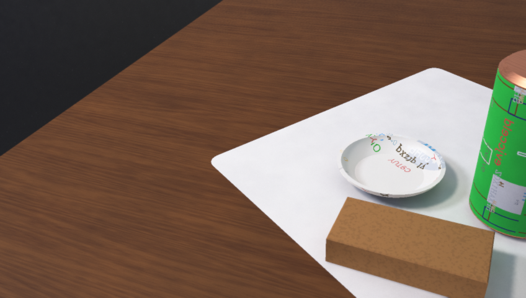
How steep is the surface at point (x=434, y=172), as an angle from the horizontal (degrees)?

43°

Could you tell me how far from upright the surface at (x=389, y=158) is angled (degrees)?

90°

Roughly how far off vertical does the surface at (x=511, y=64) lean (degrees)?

89°

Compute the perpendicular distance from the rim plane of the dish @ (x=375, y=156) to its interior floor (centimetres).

1.2 cm

